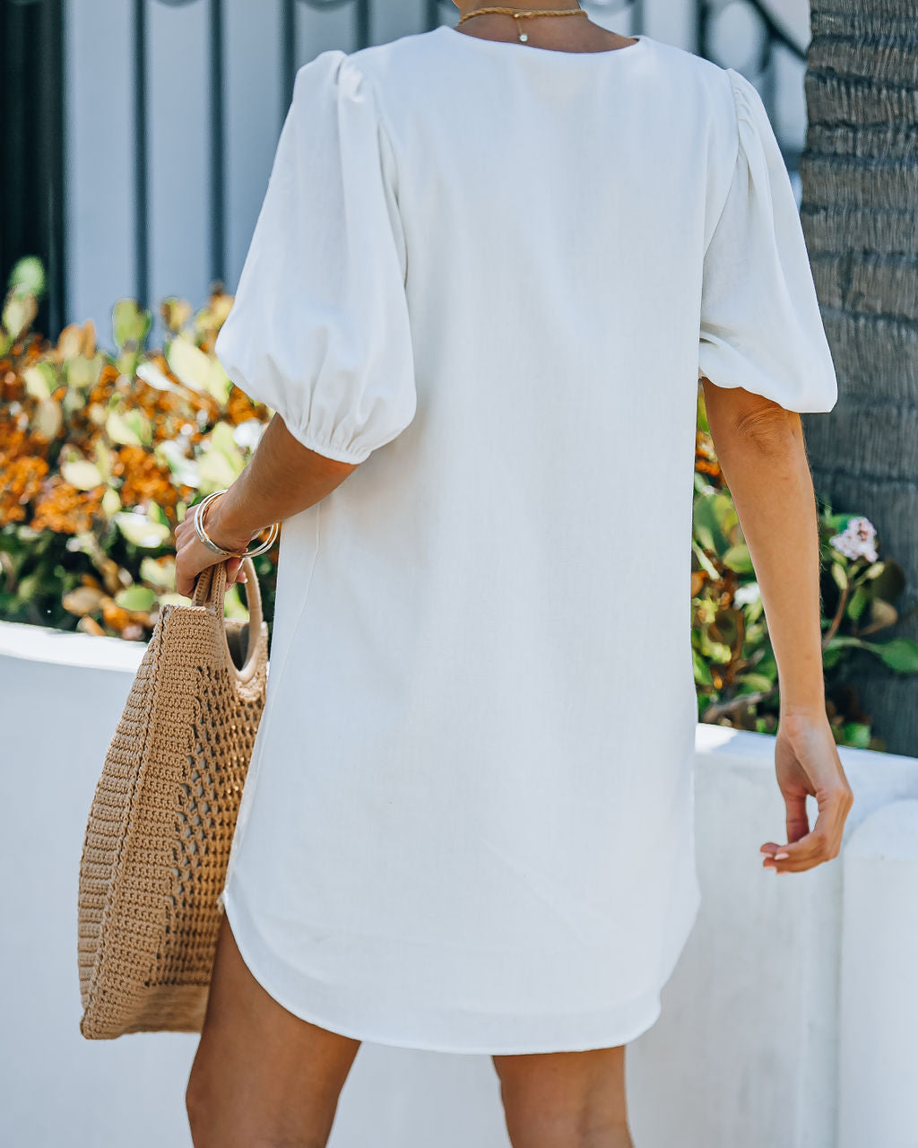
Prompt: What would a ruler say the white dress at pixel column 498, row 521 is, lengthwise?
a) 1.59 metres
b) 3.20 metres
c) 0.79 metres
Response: c)

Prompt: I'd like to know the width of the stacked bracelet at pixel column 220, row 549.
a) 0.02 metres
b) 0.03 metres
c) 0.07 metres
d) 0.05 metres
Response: c)

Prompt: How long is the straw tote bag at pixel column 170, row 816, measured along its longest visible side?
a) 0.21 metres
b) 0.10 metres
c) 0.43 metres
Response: c)

